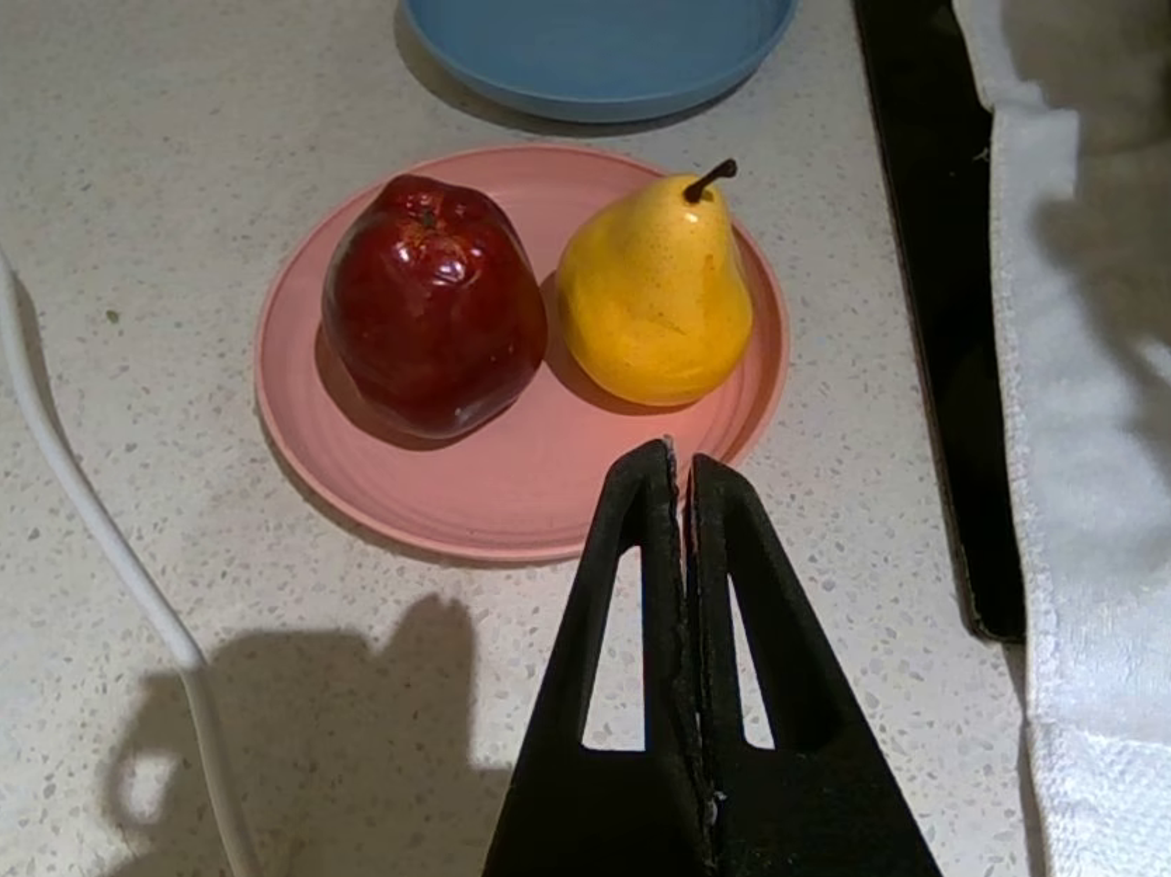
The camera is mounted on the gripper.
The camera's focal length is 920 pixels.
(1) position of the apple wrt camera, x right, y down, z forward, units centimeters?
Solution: (-4.3, -6.8, 26.8)
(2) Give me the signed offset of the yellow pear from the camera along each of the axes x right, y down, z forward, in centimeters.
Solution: (2.5, -6.8, 29.0)
